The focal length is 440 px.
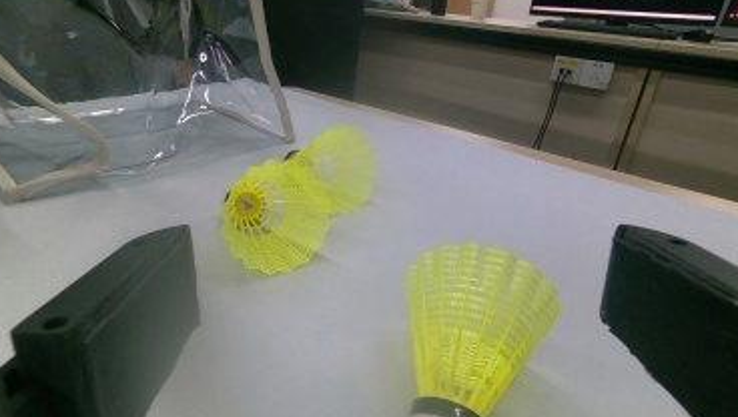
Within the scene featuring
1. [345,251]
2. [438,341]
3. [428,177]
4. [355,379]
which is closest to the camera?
[438,341]

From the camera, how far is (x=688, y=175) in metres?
1.33

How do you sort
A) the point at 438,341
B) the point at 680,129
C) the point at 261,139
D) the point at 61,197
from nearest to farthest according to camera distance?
the point at 438,341 → the point at 61,197 → the point at 261,139 → the point at 680,129

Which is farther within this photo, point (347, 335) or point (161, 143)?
point (161, 143)

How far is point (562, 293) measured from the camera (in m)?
0.25

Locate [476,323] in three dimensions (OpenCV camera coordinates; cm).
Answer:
(3.9, 4.2, 16.0)

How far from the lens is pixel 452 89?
1.66 m

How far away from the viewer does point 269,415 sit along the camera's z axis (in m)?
0.17

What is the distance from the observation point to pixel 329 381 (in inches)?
7.19

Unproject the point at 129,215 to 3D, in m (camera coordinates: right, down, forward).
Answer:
(-0.163, 0.005, 0.293)

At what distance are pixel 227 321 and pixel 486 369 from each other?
0.12m

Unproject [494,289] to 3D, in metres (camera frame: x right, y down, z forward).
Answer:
(0.047, 0.031, 0.165)

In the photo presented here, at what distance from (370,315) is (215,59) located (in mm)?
281

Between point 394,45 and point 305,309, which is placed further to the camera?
point 394,45

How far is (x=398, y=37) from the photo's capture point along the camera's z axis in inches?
68.23

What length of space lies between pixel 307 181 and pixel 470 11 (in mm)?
1742

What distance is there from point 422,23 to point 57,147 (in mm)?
1509

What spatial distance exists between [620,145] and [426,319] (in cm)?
148.0

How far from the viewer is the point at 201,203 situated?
12.46 inches

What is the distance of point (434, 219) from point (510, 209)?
6.8 centimetres

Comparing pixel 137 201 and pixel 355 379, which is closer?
pixel 355 379

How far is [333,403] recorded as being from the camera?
0.17m

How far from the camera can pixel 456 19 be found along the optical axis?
1599 mm
